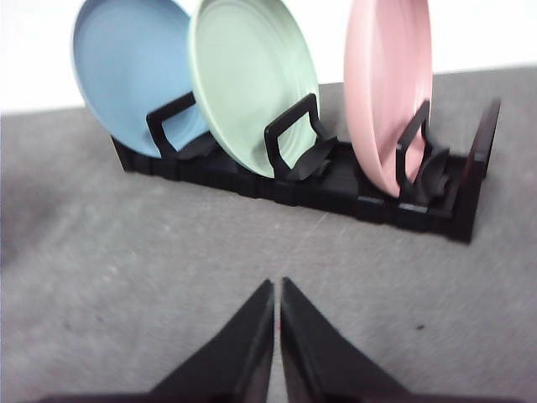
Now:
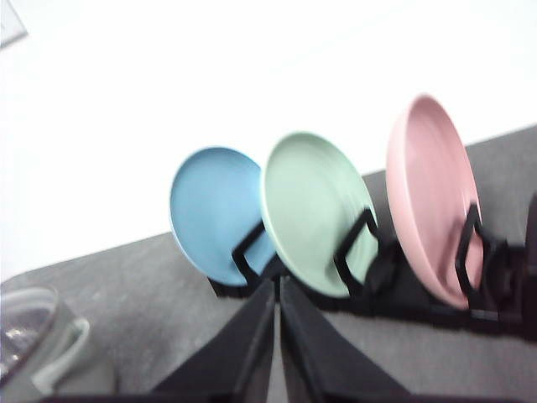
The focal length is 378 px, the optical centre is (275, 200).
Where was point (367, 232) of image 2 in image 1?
[307, 122]
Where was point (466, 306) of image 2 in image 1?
[397, 194]
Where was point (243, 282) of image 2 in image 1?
[157, 155]
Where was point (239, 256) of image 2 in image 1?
[155, 122]
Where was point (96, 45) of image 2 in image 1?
out of view
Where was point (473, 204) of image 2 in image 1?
[426, 101]
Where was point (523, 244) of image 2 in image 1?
[464, 156]
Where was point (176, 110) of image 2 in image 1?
out of view
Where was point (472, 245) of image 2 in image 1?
[413, 148]
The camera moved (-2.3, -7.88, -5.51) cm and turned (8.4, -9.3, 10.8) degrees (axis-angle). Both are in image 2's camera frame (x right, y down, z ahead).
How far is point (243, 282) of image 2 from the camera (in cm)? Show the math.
Match in image 1: (157, 155)
Lens distortion: small
Without the rotation = (157, 155) rotated by (-8.4, 9.3, -10.8) degrees = (221, 227)
Shift in y = 227 − 282 = -55 px
Pixels from centre = 227 − 200 = 27 px
Depth = (focal length × move down − pixels from centre × move ahead) ÷ shift = (378 × (-7.88) − 27 × (-5.51)) ÷ (-55) = (-2978.64 − (-148.77)) ÷ (-55) = -2829.87 ÷ (-55) = 51.5 cm
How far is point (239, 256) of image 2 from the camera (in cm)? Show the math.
Match in image 1: (155, 122)
Lens distortion: small
Without the rotation = (155, 122) rotated by (-8.4, 9.3, -10.8) degrees = (214, 197)
Shift in y = 197 − 256 = -59 px
Pixels from centre = 197 − 200 = -3 px
Depth = (focal length × move down − pixels from centre × move ahead) ÷ shift = (378 × (-7.88) − (-3) × (-5.51)) ÷ (-59) = (-2978.64 − 16.53) ÷ (-59) = -2995.17 ÷ (-59) = 50.8 cm
